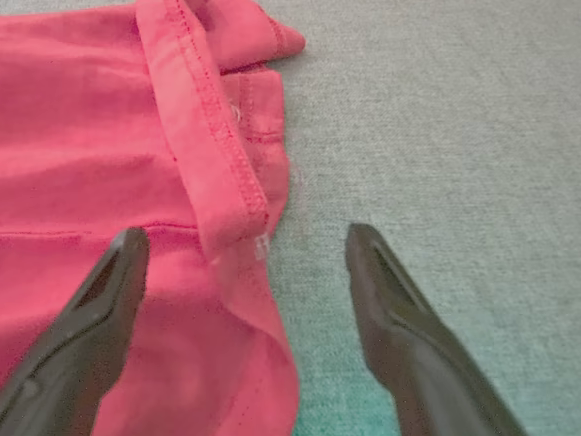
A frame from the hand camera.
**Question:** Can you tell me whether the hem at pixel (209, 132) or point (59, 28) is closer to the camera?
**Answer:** the hem at pixel (209, 132)

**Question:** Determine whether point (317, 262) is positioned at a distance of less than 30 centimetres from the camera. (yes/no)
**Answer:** yes

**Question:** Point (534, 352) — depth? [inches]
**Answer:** around 5.4 inches

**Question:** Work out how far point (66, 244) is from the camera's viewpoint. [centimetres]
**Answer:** around 11.8 centimetres

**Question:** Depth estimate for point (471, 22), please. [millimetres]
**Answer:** around 240 millimetres

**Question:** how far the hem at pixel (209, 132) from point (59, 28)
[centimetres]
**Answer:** around 7.1 centimetres

